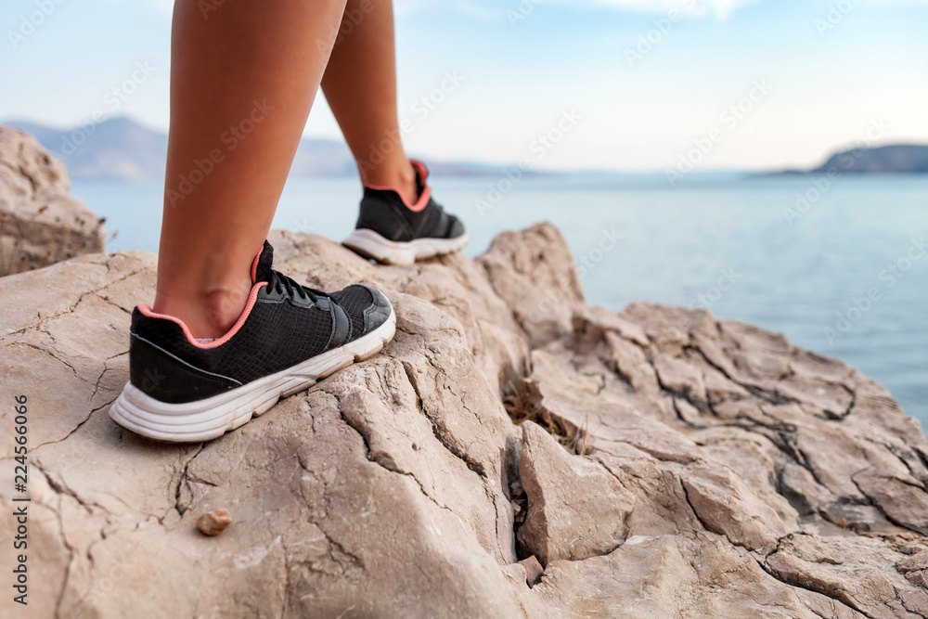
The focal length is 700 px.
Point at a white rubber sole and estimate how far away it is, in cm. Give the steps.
Position in the image: (240, 397)
Edges: (121, 425), (391, 339)
Size in pixels = sqrt((391 - 121)^2 + (425 - 339)^2) = 283 px
Physical size: about 23.4 cm
Depth = focal length * physical size / size in pixels = 700 * 23.4 / 283 = 57.9 cm
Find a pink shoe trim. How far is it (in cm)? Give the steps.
Position in the image: (218, 340)
Edges: (144, 315), (251, 312)
Size in pixels = sqrt((251 - 144)^2 + (315 - 312)^2) = 107 px
Physical size: about 8.7 cm
Depth = focal length * physical size / size in pixels = 700 * 8.7 / 107 = 56.9 cm
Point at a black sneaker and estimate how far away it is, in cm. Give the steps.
Position in the image: (246, 355)
Edges: (109, 408), (388, 303)
Size in pixels = sqrt((388 - 109)^2 + (408 - 303)^2) = 298 px
Physical size: about 25.0 cm
Depth = focal length * physical size / size in pixels = 700 * 25.0 / 298 = 58.7 cm
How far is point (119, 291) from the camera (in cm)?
78.2
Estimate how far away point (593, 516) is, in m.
0.666
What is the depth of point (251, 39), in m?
0.494
